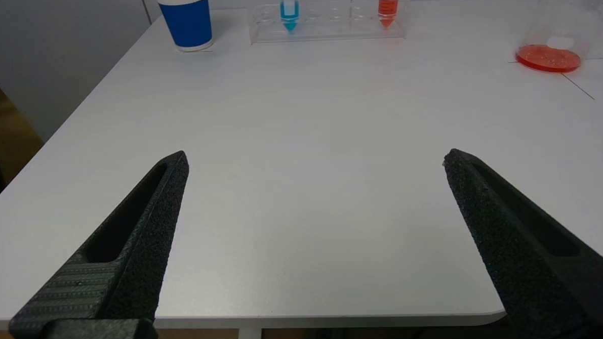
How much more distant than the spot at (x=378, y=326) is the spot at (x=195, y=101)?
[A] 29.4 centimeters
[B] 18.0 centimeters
B

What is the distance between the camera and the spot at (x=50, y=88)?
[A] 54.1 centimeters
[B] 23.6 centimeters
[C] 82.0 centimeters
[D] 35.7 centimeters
C

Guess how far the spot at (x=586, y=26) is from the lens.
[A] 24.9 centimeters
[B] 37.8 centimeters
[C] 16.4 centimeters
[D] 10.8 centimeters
B

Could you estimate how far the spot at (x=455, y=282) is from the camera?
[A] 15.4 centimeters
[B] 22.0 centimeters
B

